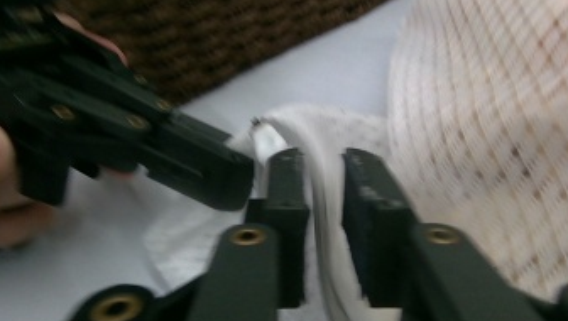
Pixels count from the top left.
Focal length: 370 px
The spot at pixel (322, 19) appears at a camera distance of 0.285 m.
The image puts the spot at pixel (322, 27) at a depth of 0.289 m.
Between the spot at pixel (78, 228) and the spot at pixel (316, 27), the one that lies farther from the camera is the spot at pixel (316, 27).
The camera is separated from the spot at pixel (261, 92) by 0.257 m.
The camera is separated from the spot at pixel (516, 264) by 0.131 m.
